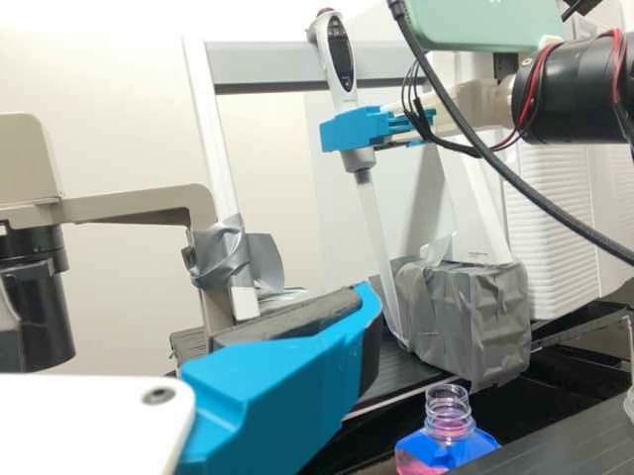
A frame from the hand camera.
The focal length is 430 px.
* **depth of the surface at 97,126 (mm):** 1023
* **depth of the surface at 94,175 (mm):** 1022
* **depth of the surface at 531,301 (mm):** 492
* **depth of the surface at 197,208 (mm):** 379
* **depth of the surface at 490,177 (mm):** 500
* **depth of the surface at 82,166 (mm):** 1016
